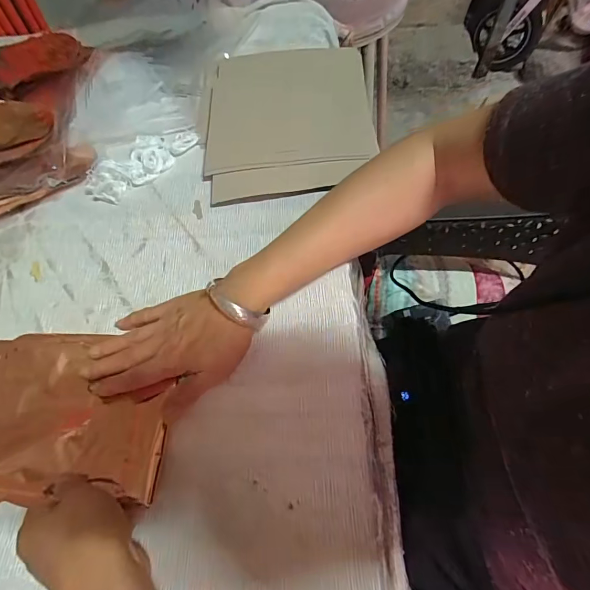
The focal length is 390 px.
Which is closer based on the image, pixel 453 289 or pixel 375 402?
pixel 375 402

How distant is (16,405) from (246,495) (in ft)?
0.73

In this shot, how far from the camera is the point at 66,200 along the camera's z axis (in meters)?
0.45

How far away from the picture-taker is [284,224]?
41.3cm

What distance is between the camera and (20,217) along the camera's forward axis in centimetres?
44.1

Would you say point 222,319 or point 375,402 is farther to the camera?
point 375,402

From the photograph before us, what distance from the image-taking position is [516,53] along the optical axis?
1.58 m

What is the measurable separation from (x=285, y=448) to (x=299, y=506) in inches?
1.63

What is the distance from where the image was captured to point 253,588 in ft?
0.89

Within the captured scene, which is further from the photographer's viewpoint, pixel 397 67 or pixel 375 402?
pixel 397 67

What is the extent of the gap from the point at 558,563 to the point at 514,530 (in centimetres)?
8.9

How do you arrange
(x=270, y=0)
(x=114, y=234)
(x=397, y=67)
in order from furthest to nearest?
(x=397, y=67), (x=270, y=0), (x=114, y=234)

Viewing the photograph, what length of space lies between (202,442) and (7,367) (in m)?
0.21

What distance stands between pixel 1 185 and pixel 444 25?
5.536 feet

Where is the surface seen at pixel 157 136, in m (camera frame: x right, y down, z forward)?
(-0.180, -0.207, 0.484)

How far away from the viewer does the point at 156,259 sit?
408mm

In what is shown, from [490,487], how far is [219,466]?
23.8cm

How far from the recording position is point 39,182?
0.42 metres

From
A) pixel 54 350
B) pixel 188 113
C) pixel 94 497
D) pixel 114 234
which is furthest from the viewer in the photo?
pixel 188 113

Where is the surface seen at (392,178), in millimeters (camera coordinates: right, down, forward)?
(83, -102, 337)

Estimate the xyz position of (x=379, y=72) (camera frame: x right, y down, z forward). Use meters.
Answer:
(0.158, -0.421, 0.723)

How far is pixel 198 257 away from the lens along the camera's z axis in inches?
16.00

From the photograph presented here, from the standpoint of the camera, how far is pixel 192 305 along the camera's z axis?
34.1 centimetres
